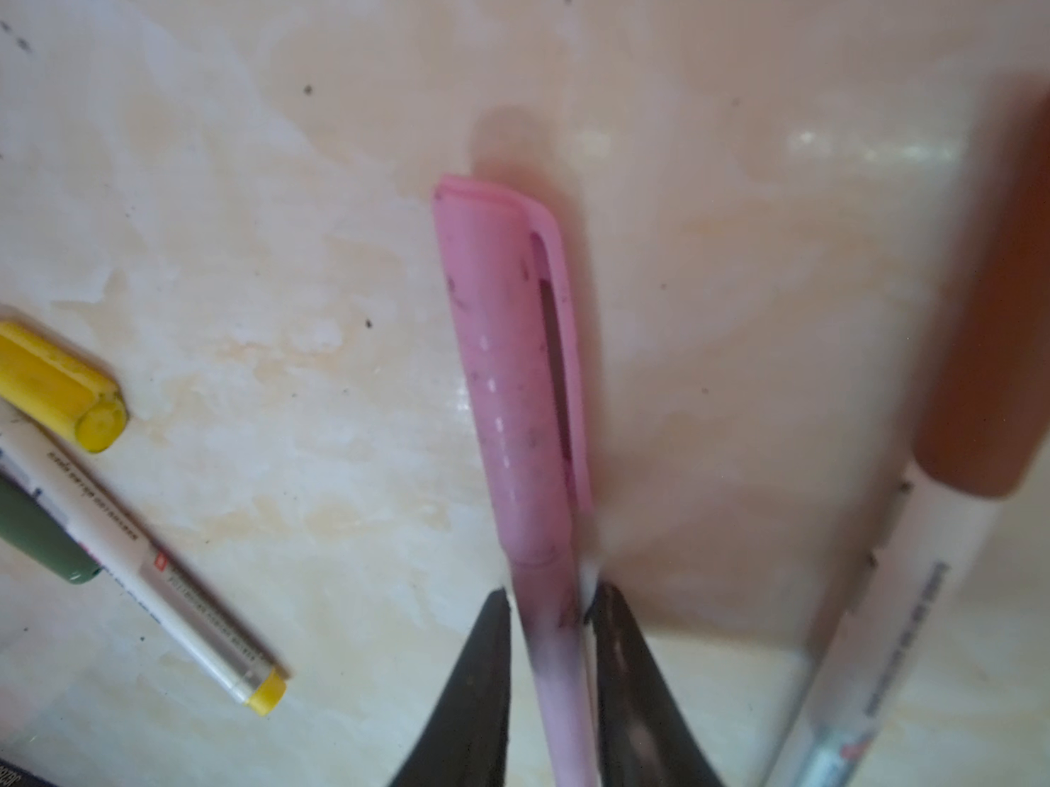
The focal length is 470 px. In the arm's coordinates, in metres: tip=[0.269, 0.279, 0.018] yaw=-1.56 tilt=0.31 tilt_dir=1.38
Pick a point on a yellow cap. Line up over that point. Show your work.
Yellow cap: at (3, 355)
Going straight down, the gripper lands at: (546, 612)
Gap right in the picture ≈ -0.128 m
Gap up in the picture ≈ 0.038 m
Picture right, in the arm's axes = (cos(yaw), sin(yaw)) = (cos(-1.56), sin(-1.56)) = (0.011, -1.000)
Picture up, in the arm's axes = (-sin(yaw), cos(yaw)) = (1.000, 0.011)
Move = gap right × picture right + gap up × picture up = -0.128 × (0.011, -1.000) + 0.038 × (1.000, 0.011) = (0.037, 0.128) m
Goal = tip + move = (0.269, 0.279) + (0.037, 0.128) = (0.306, 0.407) m
Distance to move = √(0.037² + 0.128²) = 0.133 m
Lined up already (within 0.02 m)? 0.133 ≥ 0.02, so no
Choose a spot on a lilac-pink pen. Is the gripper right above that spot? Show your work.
Lilac-pink pen: at (523, 464)
Going straight down, the gripper lands at: (546, 612)
Gap right in the picture ≈ -0.001 m
Gap up in the picture ≈ 0.040 m
Picture right, in the arm's axes = (cos(yaw), sin(yaw)) = (cos(-1.56), sin(-1.56)) = (0.011, -1.000)
Picture up, in the arm's axes = (-sin(yaw), cos(yaw)) = (1.000, 0.011)
Move = gap right × picture right + gap up × picture up = -0.001 × (0.011, -1.000) + 0.040 × (1.000, 0.011) = (0.040, 0.001) m
Goal = tip + move = (0.269, 0.279) + (0.040, 0.001) = (0.309, 0.280) m
Distance to move = √(0.040² + 0.001²) = 0.040 m
Lined up (within 0.02 m)? 0.040 ≥ 0.02, so no
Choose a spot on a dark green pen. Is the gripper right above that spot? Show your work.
Dark green pen: at (13, 523)
Going straight down, the gripper lands at: (546, 612)
Gap right in the picture ≈ -0.162 m
Gap up in the picture ≈ -0.017 m (measured in the arm's xy plane; from this camera angle, the point appears above the landing spot)
Picture right, in the arm's axes = (cos(yaw), sin(yaw)) = (cos(-1.56), sin(-1.56)) = (0.011, -1.000)
Picture up, in the arm's axes = (-sin(yaw), cos(yaw)) = (1.000, 0.011)
Move = gap right × picture right + gap up × picture up = -0.162 × (0.011, -1.000) + (-0.017) × (1.000, 0.011) = (-0.019, 0.162) m
Goal = tip + move = (0.269, 0.279) + (-0.019, 0.162) = (0.250, 0.441) m
Distance to move = √((-0.019)² + 0.162²) = 0.163 m
Lined up (within 0.02 m)? 0.163 ≥ 0.02, so no
